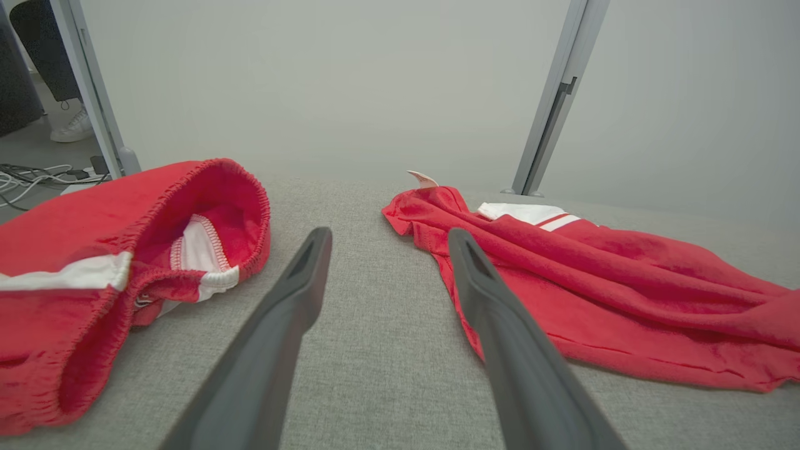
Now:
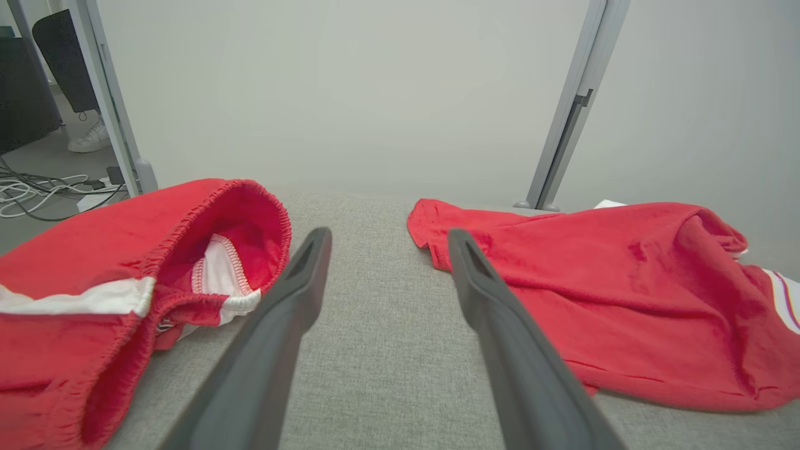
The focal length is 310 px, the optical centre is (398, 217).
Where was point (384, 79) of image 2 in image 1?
[370, 65]
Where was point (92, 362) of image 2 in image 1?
[69, 333]
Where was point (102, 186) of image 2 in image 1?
[86, 176]
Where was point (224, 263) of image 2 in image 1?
[203, 242]
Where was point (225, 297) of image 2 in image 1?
[202, 273]
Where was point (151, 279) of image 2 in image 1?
[128, 253]
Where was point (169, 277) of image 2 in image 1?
[148, 255]
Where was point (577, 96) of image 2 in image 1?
[562, 84]
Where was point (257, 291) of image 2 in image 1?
[235, 268]
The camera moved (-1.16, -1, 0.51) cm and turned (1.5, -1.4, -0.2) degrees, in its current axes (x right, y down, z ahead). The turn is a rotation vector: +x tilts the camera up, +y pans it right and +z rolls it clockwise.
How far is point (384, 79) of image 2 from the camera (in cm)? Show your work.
Same point in image 1: (370, 65)
Lens distortion: small
Without the rotation = (370, 65) rotated by (-1.5, 1.4, 0.2) degrees = (378, 75)
Shift in x = 378 - 384 = -6 px, too small to triangulate
Depth ≈ 64.2 cm
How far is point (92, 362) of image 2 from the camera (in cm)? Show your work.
Same point in image 1: (69, 333)
Lens distortion: too large to triangulate
Depth ≈ 15.1 cm
